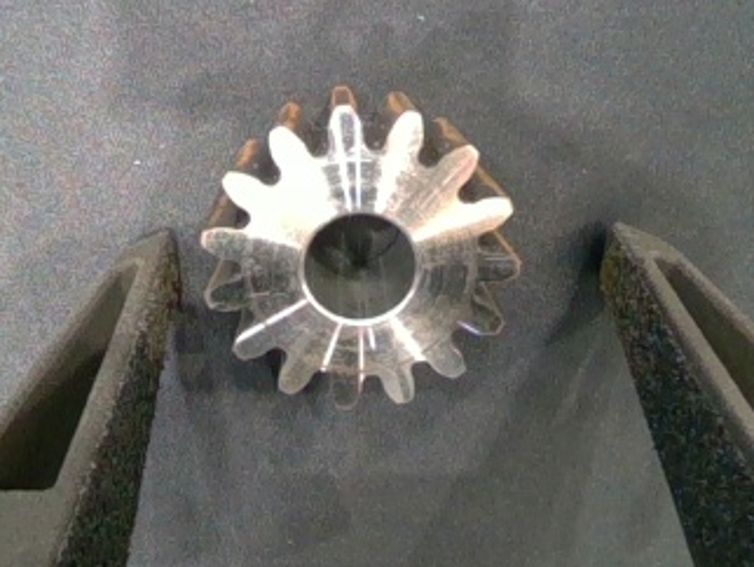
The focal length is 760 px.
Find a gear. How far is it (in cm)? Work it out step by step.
Location: (324, 291)
Endpoints: (274, 347), (461, 137)
Size in pixels = √((461 - 274)² + (347 - 137)²) = 281 px
Physical size ≈ 4.1 cm
Depth = focal length · physical size / size in pixels = 760 · 4.1 / 281 = 11.1 cm
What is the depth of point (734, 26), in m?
0.108
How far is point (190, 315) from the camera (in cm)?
12.6
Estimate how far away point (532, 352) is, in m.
0.127
